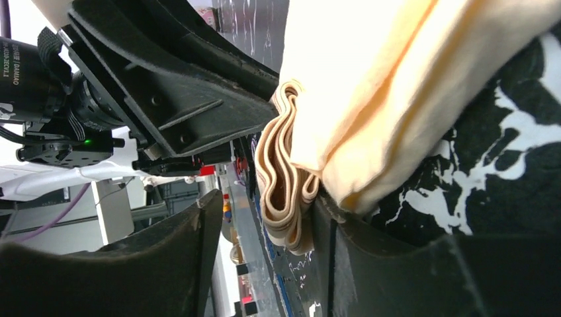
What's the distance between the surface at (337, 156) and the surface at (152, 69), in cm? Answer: 11
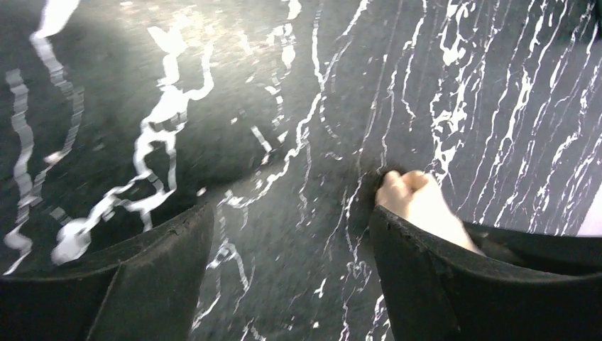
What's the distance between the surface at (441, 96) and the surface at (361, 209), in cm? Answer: 10
